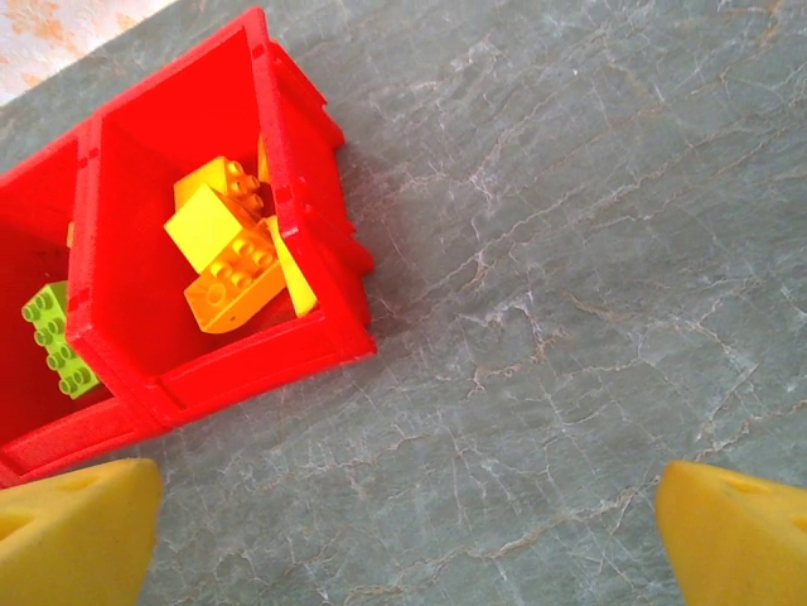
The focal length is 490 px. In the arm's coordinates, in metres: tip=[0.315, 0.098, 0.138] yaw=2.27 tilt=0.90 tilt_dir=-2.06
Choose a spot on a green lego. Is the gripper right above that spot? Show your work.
Green lego: at (46, 309)
Going straight down, the gripper lands at: (542, 485)
Gap right in the picture ≈ -0.253 m
Gap up in the picture ≈ 0.092 m
Picture right, in the arm's axes = (cos(yaw), sin(yaw)) = (cos(2.27), sin(2.27)) = (-0.644, 0.765)
Picture up, in the arm's axes = (-sin(yaw), cos(yaw)) = (-0.765, -0.644)
Move = gap right × picture right + gap up × picture up = -0.253 × (-0.644, 0.765) + 0.092 × (-0.765, -0.644) = (0.093, -0.253) m
Goal = tip + move = (0.315, 0.098) + (0.093, -0.253) = (0.408, -0.155) m
Distance to move = √(0.093² + (-0.253)²) = 0.270 m
Lined up (within 0.02 m)? 0.270 ≥ 0.02, so no
